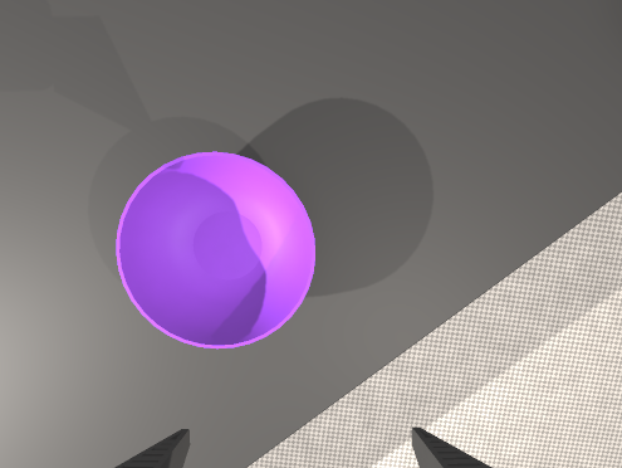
<question>Is the bowl at (215, 249) less than 600 mm from the camera? Reply YES or NO.</question>
<answer>YES</answer>
<question>Along the viewing direction, how far away is the spot at pixel (181, 107) (mm)?</question>
<answer>364 mm</answer>
<question>Find the distance between the spot at pixel (323, 337) and the spot at pixel (420, 146). Answer in mm.</question>
<answer>216 mm</answer>
<question>How far is the bowl at (215, 249) from the spot at pixel (181, 107) (mm)?</question>
<answer>139 mm</answer>
